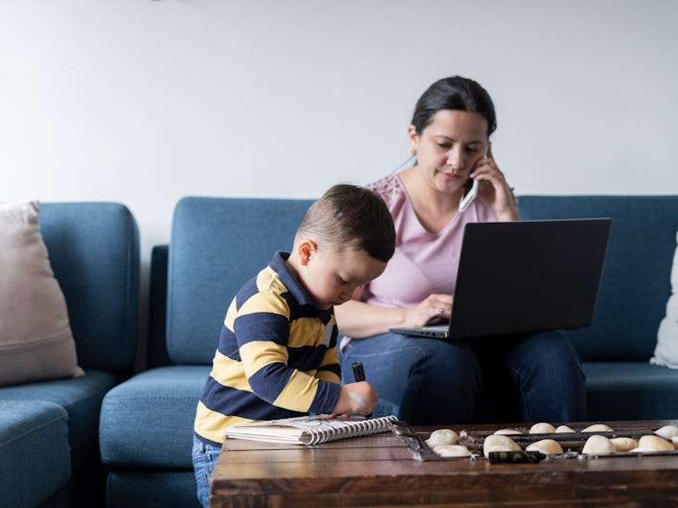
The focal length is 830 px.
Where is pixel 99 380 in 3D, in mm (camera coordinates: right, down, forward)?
(-623, 330, 2164)

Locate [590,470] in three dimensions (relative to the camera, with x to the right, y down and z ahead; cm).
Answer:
(30, 26, 100)

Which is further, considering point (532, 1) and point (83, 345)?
point (532, 1)

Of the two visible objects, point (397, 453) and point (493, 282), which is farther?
point (493, 282)

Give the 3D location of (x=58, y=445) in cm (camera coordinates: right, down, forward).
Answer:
(-57, 39, 168)

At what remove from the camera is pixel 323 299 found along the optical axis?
1.45 m

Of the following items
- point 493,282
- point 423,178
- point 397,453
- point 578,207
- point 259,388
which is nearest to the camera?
point 397,453

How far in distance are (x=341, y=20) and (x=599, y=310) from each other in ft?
3.95

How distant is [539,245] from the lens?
67.6 inches

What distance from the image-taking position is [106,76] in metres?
2.60

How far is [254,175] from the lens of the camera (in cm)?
265

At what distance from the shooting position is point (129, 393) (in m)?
1.90

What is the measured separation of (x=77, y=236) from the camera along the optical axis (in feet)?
7.68

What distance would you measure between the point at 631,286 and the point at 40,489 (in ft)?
5.56

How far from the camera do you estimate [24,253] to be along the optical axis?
2122 millimetres

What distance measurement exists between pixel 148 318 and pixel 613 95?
1680 mm

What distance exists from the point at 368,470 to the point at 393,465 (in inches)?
1.9

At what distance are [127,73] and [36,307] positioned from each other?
879 millimetres

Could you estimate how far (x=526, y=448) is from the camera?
1.17 m

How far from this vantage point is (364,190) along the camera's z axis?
4.78 ft

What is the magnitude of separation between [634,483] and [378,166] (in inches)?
70.7

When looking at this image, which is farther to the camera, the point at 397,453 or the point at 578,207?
the point at 578,207

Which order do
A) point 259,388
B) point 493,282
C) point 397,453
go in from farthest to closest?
point 493,282 > point 259,388 > point 397,453
